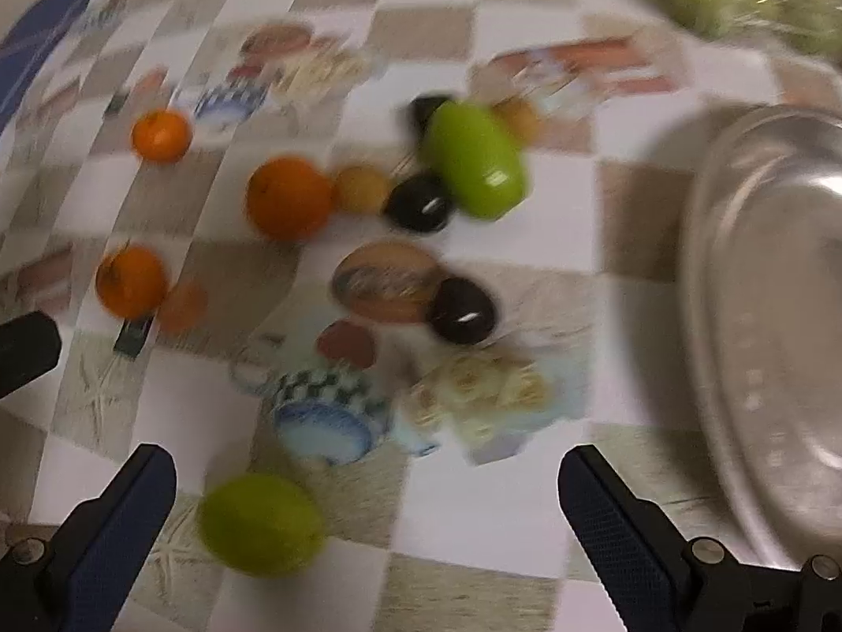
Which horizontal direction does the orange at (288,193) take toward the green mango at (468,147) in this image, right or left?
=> right
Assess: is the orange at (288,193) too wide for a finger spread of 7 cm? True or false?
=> false
